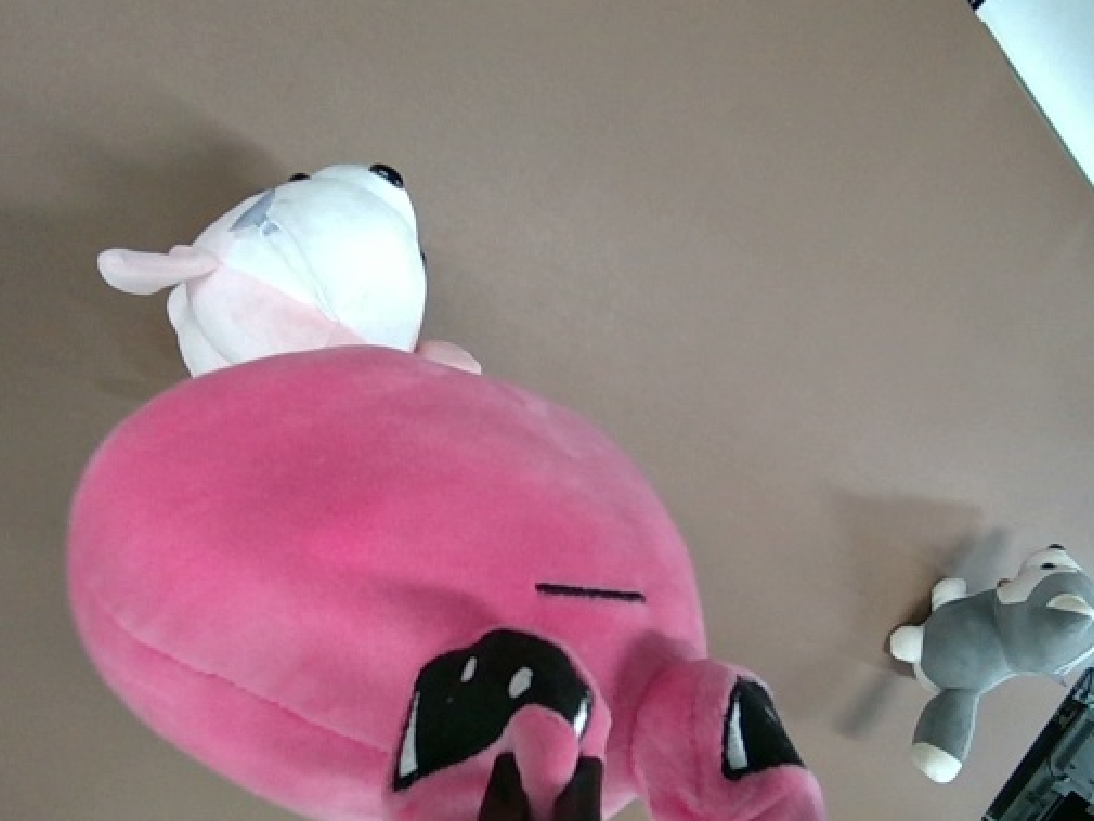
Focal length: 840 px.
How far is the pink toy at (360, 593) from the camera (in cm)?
20.1
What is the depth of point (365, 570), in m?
0.19
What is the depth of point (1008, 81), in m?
0.69
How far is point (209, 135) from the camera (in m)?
0.45
